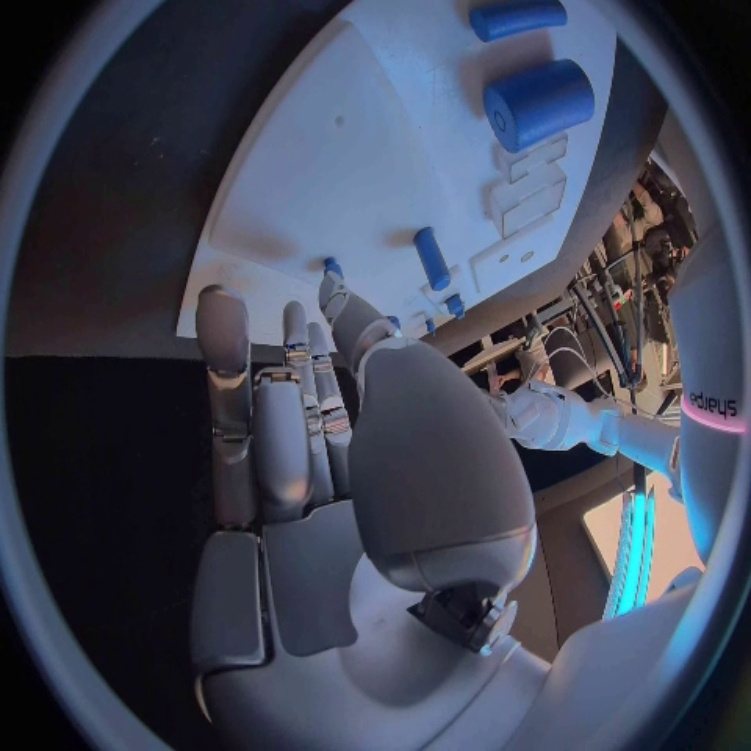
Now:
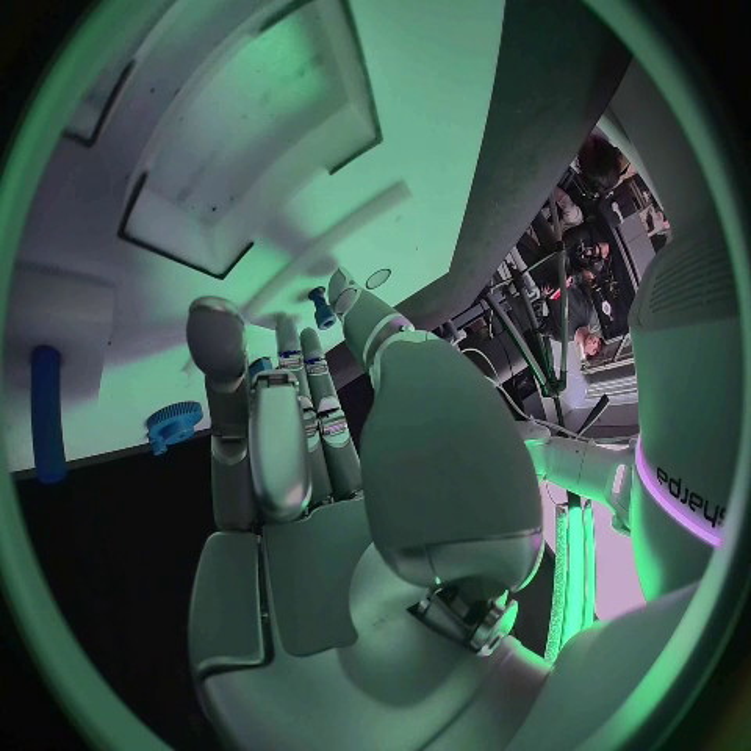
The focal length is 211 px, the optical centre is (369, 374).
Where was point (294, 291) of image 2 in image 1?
[498, 255]
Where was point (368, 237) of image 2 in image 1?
[533, 235]
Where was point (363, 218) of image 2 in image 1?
[534, 226]
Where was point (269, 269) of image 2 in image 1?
[494, 241]
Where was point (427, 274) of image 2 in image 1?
[543, 260]
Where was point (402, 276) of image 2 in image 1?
[533, 258]
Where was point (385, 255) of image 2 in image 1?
[533, 245]
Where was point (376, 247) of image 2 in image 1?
[532, 240]
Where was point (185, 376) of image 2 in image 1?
[417, 292]
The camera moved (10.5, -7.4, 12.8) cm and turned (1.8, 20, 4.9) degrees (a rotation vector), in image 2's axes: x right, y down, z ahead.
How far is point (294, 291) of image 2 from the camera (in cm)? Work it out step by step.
Match in image 1: (498, 255)
Lens distortion: too large to triangulate
Estimated depth: about 11.6 cm
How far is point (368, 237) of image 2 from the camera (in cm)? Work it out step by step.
Match in image 1: (533, 235)
Lens distortion: too large to triangulate
Estimated depth: about 10.8 cm
